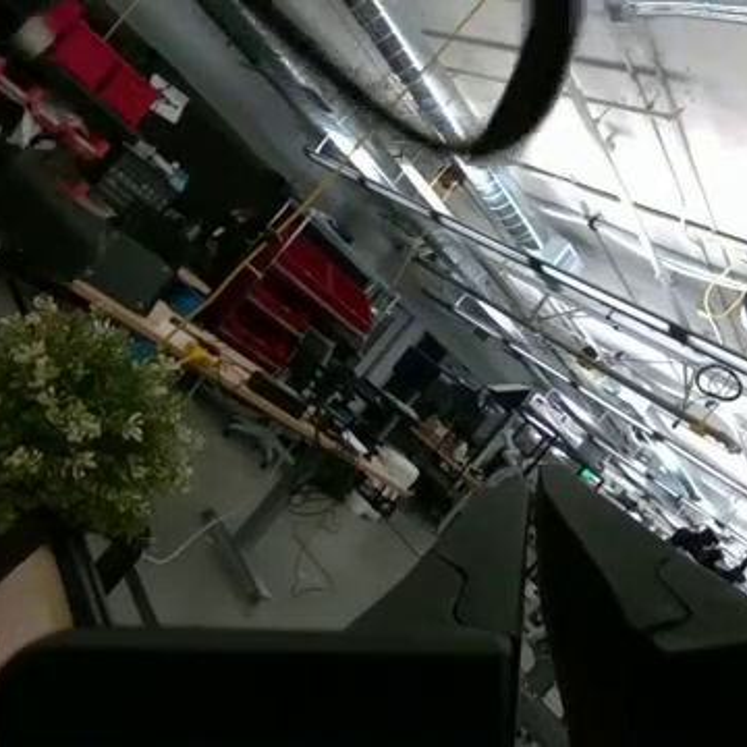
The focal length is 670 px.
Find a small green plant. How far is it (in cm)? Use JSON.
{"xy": [63, 424], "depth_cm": 43.8}
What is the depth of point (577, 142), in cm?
408.1
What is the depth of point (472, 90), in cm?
425.5
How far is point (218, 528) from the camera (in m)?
2.953
